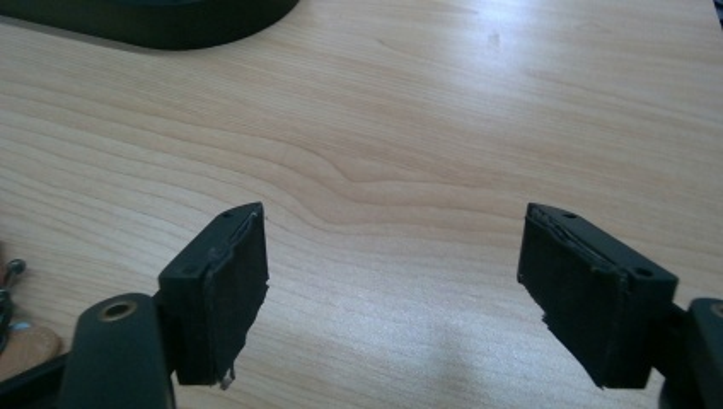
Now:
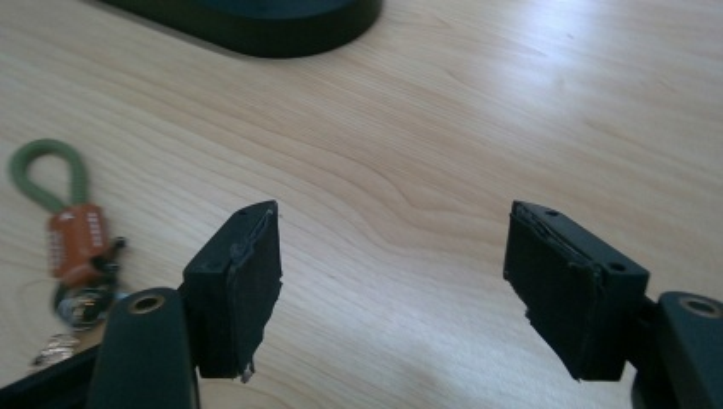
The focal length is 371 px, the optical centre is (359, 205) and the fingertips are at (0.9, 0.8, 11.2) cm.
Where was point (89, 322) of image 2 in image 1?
out of view
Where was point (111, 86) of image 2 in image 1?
[7, 98]
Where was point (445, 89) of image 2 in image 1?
[376, 58]
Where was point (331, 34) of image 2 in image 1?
[250, 17]
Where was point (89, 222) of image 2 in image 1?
out of view
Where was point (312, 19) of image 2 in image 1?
[224, 1]
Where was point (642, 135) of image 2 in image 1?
[583, 78]
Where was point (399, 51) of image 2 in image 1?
[325, 27]
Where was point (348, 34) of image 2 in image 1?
[269, 16]
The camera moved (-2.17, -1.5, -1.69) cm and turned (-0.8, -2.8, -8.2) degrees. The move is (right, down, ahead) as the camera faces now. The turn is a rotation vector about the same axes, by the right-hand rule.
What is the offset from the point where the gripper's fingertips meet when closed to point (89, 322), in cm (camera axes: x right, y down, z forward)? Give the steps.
Same point in image 1: out of view, so can't triangulate
Depth by eye ≈ 15.5 cm
Right of the camera ≈ -11.4 cm
Down from the camera ≈ 5.0 cm
From the fingertips = (right, down, depth) − fingertips = (-11.4, 5.0, 15.5) − (0.9, 0.8, 11.2) = (-12.3, 4.2, 4.3) cm
Between the fingers? no
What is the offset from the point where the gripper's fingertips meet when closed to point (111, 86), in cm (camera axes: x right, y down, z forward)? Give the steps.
Same point in image 1: (7, 98)
Lens distortion: small
With the camera's turn undone = (7, 98) rotated by (0.8, 2.8, 8.2) degrees = (56, 51)
Parallax in x = 56 − 111 = -55 px
Pixels from centre = 56 − 359 = -303 px
Depth = (focal length × move right − pixels from centre × move ahead) / parallax = (371 × (-2.17) − (-303) × (-1.69)) / (-55) = (-805.07 − 512.07) / (-55) = -1317.14 / (-55) = 23.9 cm
Right of the camera ≈ -16.1 cm
Down from the camera ≈ -7.8 cm
From the fingertips = (right, down, depth) − fingertips = (-16.1, -7.8, 23.9) − (0.9, 0.8, 11.2) = (-17.0, -8.6, 12.7) cm
Between the fingers? no
